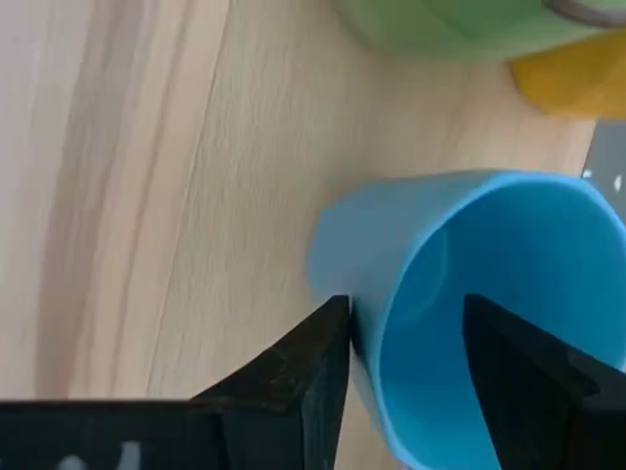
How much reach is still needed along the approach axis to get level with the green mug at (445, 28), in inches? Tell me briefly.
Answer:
About 1.6 in.
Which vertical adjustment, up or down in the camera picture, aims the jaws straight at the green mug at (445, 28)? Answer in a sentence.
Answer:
It's up.
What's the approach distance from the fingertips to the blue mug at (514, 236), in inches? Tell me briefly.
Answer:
1.7 in along the approach axis.
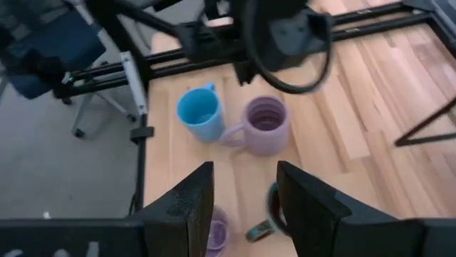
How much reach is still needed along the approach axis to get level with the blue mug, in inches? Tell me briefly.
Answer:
About 14.9 in.
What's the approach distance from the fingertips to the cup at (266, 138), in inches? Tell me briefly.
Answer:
11.1 in along the approach axis.
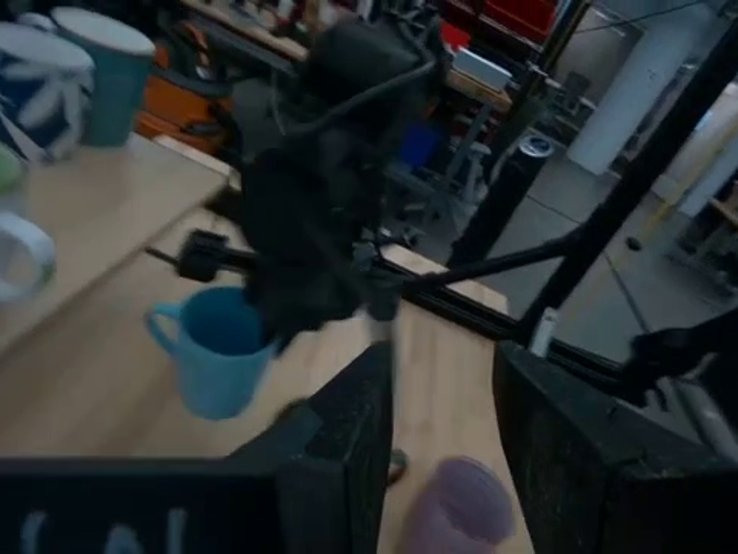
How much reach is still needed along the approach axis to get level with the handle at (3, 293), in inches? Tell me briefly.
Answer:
About 7.7 in.
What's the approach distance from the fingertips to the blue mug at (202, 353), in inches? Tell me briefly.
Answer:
10.1 in along the approach axis.
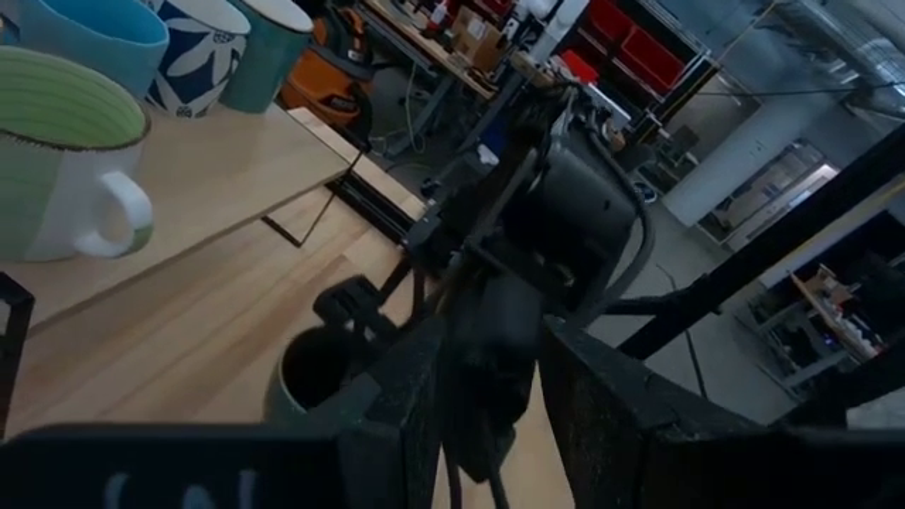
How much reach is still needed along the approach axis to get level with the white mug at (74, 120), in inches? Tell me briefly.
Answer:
About 7.3 in.
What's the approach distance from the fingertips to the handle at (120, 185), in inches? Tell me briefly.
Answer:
5.9 in along the approach axis.
